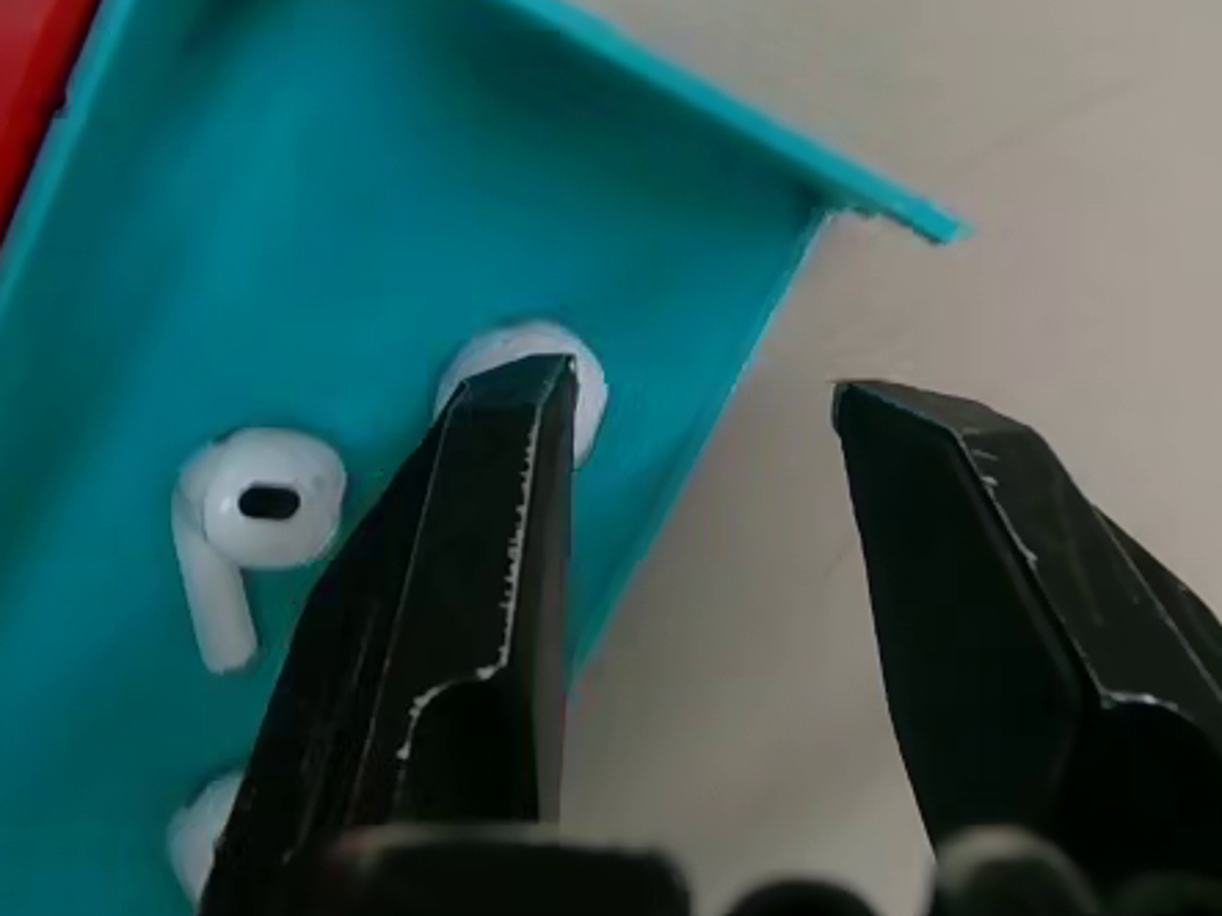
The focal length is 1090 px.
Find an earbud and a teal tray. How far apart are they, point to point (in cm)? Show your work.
Earbud: at (257, 498), depth ≈ 11.5 cm
Teal tray: at (337, 153), depth ≈ 11.1 cm
Difference in the image plane ≈ 3.7 cm
Depth difference = 11.5 - 11.1 = 0.4 cm
Distance = sqrt(difference in the image plane^2 + depth difference^2) = sqrt(3.7^2 + 0.4^2) = 3.7 cm
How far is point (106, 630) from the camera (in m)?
0.123
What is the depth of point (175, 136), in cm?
10.4
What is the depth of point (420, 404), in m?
0.123
